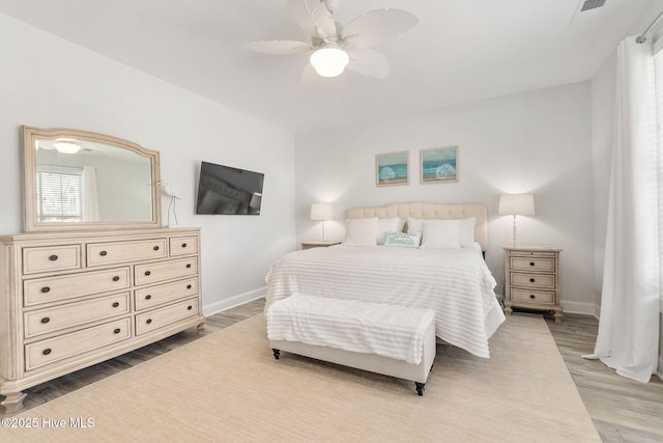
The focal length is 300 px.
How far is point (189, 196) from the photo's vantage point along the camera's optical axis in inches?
148

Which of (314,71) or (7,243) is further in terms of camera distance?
(314,71)

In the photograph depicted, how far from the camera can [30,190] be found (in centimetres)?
236

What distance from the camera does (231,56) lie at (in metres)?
2.92

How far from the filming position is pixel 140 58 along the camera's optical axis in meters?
2.96

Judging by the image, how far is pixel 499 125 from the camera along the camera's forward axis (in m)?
4.17

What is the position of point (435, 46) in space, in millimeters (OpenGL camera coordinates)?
(977, 1643, -2783)

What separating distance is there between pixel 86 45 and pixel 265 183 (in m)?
2.75

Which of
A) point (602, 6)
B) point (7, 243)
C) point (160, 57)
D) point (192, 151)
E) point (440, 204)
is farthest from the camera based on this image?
point (440, 204)

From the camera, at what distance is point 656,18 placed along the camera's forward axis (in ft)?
7.22

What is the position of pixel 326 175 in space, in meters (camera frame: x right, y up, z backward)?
(-0.09, 0.84, -5.48)

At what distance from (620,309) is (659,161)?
1.18 m

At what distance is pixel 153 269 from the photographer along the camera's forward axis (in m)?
2.84

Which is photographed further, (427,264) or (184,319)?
(184,319)

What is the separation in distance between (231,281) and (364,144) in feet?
10.2

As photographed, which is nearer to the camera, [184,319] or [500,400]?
[500,400]

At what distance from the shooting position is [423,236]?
399 centimetres

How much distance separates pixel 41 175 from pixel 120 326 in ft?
4.61

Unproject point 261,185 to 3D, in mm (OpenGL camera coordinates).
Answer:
(-1133, 587, -4805)

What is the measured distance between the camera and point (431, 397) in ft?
6.65

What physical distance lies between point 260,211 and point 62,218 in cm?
262

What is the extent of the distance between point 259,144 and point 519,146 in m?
3.87

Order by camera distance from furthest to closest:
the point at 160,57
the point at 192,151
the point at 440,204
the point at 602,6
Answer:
1. the point at 440,204
2. the point at 192,151
3. the point at 160,57
4. the point at 602,6
